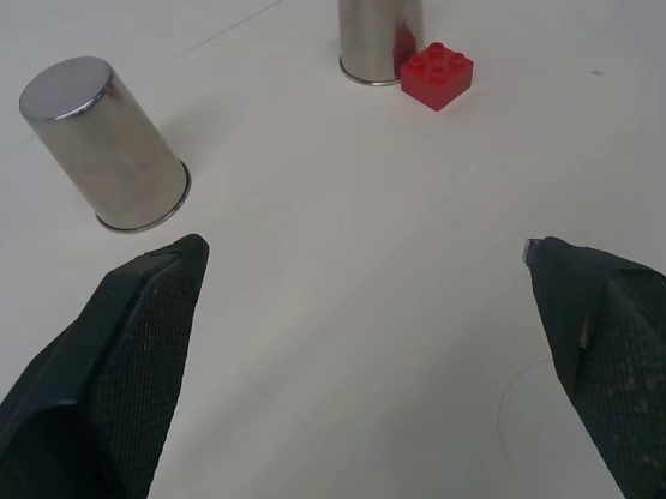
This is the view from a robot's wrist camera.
Edge to edge, the red block seen at (437, 76) spans 3.8 centimetres.
